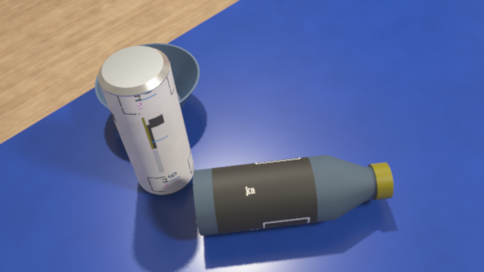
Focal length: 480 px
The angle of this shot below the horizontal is 50 deg.
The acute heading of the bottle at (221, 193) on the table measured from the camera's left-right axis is 6 deg.
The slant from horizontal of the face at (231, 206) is 46 deg.
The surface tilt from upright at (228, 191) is 70 deg.
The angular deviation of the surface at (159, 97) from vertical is 0 deg.
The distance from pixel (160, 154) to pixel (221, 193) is 6 cm.
